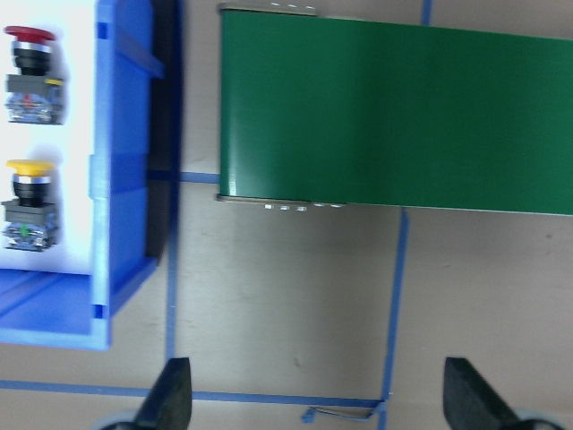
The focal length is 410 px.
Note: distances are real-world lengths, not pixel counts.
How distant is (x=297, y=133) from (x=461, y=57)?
153 mm

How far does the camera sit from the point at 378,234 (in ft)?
1.448

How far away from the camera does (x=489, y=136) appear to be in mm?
361

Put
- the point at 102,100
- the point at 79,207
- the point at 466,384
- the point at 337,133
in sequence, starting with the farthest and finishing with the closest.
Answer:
the point at 79,207, the point at 337,133, the point at 102,100, the point at 466,384

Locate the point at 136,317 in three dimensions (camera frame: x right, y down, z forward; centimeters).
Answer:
(-16.4, 11.0, 44.1)

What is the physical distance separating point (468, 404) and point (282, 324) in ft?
1.106

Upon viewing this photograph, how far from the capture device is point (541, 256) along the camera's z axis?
1.488 feet

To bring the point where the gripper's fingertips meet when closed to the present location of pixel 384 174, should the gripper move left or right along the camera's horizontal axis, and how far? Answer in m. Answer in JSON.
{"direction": "right", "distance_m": 0.070}

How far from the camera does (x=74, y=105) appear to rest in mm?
381

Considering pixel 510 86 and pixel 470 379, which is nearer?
pixel 470 379

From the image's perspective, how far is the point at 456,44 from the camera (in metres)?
0.349

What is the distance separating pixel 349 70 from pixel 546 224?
28.2 centimetres

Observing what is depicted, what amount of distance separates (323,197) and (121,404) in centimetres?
32.4

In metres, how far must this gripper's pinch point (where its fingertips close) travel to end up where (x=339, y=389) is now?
0.337

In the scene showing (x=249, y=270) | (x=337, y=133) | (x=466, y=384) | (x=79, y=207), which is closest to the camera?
(x=466, y=384)

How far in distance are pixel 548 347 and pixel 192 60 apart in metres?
0.497

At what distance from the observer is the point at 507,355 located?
469 mm

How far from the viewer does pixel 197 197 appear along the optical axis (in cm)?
42.5

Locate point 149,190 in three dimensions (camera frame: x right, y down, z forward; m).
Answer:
(-0.143, -0.024, 0.420)

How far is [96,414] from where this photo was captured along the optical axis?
45.5 cm

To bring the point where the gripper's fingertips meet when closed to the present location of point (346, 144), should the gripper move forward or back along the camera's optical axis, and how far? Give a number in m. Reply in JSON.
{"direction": "forward", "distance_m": 0.196}

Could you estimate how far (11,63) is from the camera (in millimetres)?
377

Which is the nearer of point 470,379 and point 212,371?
point 470,379

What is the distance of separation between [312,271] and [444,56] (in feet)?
0.790

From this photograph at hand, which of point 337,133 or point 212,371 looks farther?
point 212,371

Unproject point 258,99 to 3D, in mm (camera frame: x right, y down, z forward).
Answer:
(-27, -96, 348)

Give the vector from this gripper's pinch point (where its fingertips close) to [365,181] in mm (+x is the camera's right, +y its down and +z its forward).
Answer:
(54, -87, 201)
